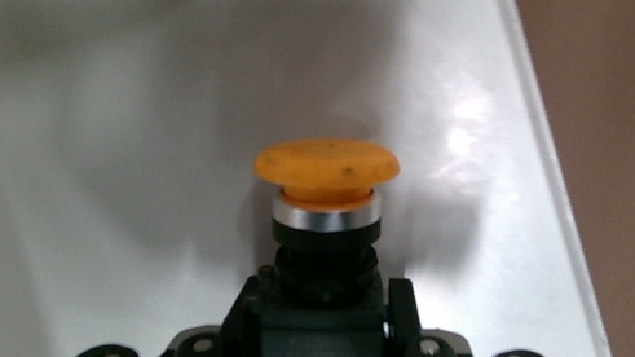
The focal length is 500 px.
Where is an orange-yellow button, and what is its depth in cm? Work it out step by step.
Pixel: (323, 175)
Edges: (256, 174), (397, 174)
Size in pixels = 397 - 256 = 141 px
Real size ≈ 4.0 cm
Depth = focal length · real size / size in pixels = 500 · 4.0 / 141 = 14.2 cm
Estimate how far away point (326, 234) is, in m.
0.136
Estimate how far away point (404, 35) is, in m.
0.170
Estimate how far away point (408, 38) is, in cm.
17.0
